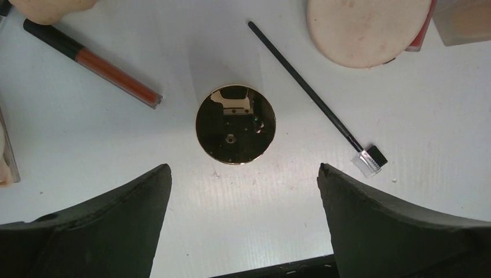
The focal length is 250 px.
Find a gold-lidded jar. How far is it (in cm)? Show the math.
Position in the image: (235, 124)
Edge pixels: (212, 158), (257, 92)
Size in the image = √((257 - 212)² + (158 - 92)²) = 80 px
True size ≈ 5.4 cm
Depth = focal length · true size / size in the image = 250 · 5.4 / 80 = 16.9 cm
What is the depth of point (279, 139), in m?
0.221
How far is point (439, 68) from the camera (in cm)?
21.6
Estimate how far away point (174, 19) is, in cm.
19.1
